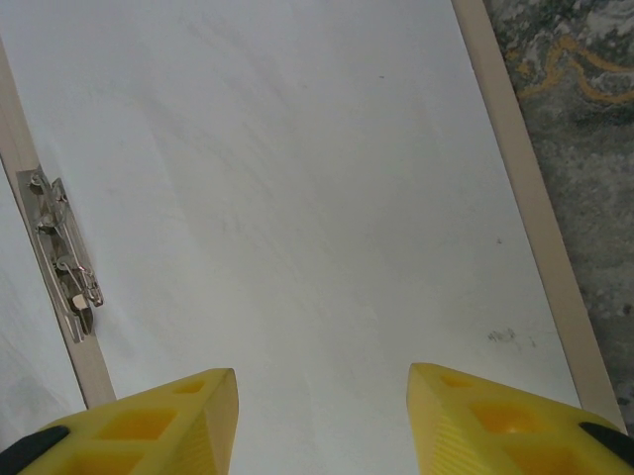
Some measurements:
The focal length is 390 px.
Depth of the orange squiggle @ (581, 82) from the viewer? Round it. Answer: About 8 cm.
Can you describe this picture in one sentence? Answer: A yellow gripper is held over a smudged white panel with beige edges, with a metal fitting on the left and a grey mottled surface on the right.
Please determine whether pixel (439, 428) is closer to the camera than pixel (117, 168). (Y/N) Answer: Y.
Can you tell me whether pixel (103, 89) or pixel (264, 87) is closer to the camera? Answer: Pixel (264, 87).
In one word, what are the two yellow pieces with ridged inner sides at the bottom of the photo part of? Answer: Gripper
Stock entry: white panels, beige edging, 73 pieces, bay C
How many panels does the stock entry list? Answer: The entry lists 73 pieces.
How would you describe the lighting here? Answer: Dim and fairly even
